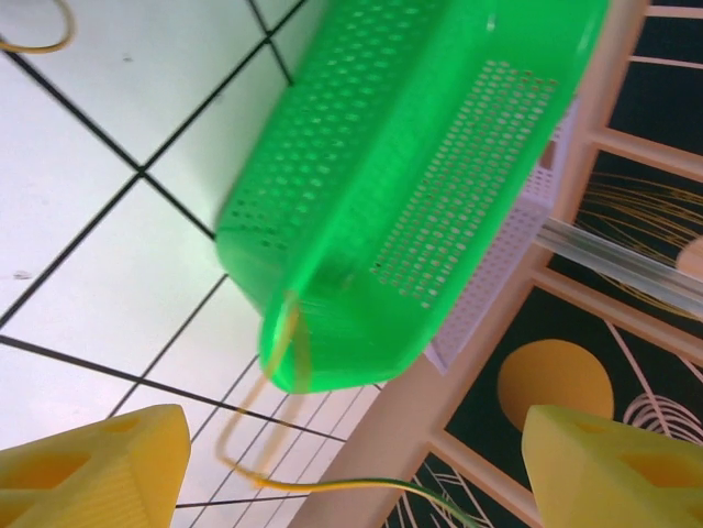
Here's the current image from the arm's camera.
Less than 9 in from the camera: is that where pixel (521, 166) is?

nope

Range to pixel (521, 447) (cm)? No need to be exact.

Estimated at 69 cm.

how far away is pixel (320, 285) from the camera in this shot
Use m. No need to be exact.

Depth: 0.39 m.

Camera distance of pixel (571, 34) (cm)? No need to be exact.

Close to 38 cm.

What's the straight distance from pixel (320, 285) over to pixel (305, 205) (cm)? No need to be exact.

The distance is about 18 cm.

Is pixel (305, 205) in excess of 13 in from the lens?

nope

